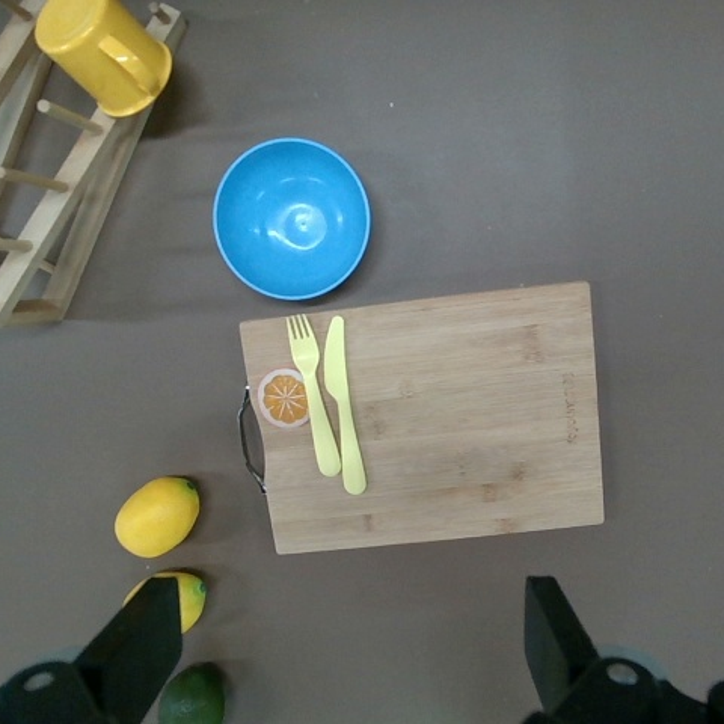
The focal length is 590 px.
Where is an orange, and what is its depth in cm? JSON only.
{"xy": [284, 406], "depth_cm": 55.7}
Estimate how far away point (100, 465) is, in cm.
58.8
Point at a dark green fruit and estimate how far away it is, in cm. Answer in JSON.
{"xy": [193, 697], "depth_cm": 57.4}
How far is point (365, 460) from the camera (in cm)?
56.6
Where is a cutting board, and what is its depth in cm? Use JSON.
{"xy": [474, 385], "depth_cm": 55.1}
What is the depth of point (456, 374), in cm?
55.0
